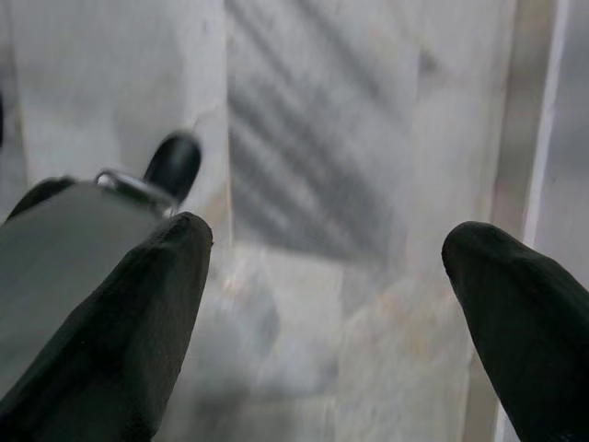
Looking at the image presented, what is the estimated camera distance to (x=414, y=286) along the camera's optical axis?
0.70 m

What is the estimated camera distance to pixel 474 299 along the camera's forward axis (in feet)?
0.28

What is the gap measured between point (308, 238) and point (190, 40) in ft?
1.18

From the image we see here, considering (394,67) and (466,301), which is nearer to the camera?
(466,301)

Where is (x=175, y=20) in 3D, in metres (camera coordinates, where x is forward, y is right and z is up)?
(0.542, -0.174, 0.291)

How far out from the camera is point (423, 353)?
0.73 m

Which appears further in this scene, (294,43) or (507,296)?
(294,43)

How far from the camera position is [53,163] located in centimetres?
54.4

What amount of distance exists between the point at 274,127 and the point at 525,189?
0.43 meters

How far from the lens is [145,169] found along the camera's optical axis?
1.875ft

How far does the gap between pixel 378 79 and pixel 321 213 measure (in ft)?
0.79

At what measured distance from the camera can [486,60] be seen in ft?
2.10

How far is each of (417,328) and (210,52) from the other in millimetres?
608

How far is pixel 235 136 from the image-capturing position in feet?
1.93

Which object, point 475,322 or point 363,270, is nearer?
point 475,322

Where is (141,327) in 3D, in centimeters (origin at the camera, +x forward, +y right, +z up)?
(6.2, -2.6, -1.8)

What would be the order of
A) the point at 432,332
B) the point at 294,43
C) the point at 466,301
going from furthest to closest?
the point at 432,332 > the point at 294,43 > the point at 466,301

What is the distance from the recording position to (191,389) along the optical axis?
65.1 centimetres

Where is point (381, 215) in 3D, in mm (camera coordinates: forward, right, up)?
(661, 154, 6)

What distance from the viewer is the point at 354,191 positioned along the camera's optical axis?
0.65 metres

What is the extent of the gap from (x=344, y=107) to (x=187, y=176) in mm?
278

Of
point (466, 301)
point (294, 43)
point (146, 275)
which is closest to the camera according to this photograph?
point (146, 275)

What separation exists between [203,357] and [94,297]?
633 mm
